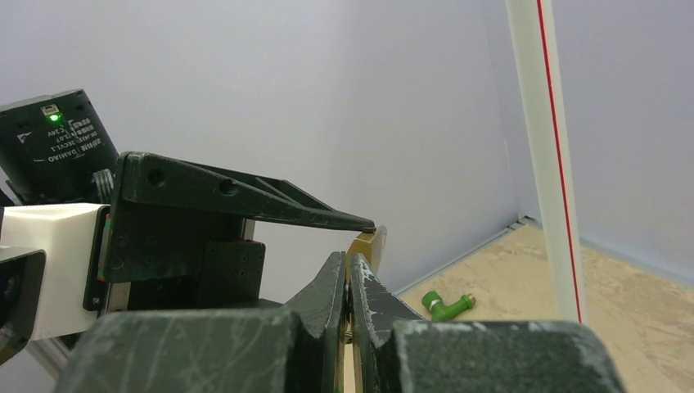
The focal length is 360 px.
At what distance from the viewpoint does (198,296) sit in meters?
0.20

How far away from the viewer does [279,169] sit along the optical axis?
2.336 ft

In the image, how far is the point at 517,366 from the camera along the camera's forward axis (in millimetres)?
31

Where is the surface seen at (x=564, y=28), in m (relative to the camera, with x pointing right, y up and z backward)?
(0.371, 0.304, -0.618)

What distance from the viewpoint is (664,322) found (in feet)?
1.77

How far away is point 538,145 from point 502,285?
540 millimetres

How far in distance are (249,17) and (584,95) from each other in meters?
0.62

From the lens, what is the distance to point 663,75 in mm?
517

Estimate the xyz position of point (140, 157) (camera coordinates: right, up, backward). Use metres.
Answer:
(-0.093, 0.019, -0.154)

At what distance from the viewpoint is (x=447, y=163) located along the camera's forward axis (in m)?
0.84

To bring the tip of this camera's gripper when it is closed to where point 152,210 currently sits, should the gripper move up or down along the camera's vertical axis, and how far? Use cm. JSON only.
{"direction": "up", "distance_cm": 2.2}

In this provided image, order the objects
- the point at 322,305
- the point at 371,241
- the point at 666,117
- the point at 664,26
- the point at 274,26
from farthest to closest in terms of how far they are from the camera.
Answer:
the point at 274,26 → the point at 666,117 → the point at 664,26 → the point at 371,241 → the point at 322,305

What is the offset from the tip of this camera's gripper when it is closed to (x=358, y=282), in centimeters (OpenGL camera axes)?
(0.3, 0.2, 4.4)

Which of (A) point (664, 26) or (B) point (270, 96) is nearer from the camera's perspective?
(A) point (664, 26)

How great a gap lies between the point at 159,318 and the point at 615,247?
87.6cm

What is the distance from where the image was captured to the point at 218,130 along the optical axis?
65.6cm

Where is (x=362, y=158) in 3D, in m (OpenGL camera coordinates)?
(0.020, 0.092, -0.766)

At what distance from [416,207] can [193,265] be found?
0.69 meters

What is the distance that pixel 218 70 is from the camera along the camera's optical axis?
24.86 inches

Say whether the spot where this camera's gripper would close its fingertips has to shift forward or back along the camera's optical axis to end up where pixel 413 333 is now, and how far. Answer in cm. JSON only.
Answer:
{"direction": "back", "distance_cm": 11.6}

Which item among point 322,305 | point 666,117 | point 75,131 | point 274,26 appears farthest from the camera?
point 274,26

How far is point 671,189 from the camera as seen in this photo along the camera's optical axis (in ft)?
1.87

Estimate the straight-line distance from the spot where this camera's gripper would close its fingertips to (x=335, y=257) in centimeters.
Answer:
1.6

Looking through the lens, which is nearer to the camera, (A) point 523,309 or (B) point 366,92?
(A) point 523,309

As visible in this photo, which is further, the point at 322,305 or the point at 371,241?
the point at 371,241

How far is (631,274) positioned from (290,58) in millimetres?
744

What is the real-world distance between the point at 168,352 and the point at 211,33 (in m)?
0.70
